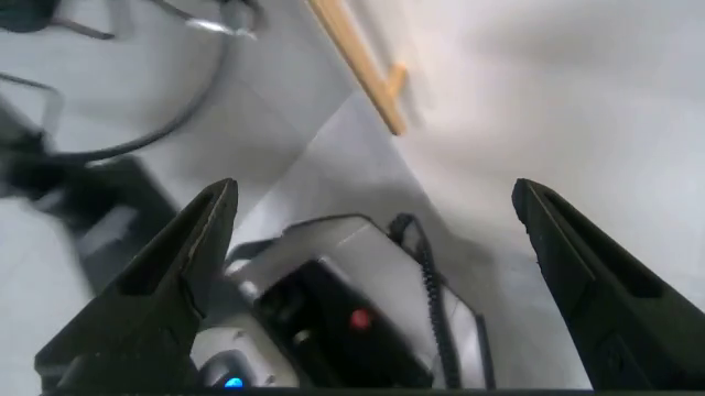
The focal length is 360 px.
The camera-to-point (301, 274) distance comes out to 0.578m.
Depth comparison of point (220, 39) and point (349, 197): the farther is point (349, 197).
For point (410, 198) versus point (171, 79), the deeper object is point (410, 198).
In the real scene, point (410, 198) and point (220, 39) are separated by 0.498m, point to point.
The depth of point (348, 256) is 0.562m.
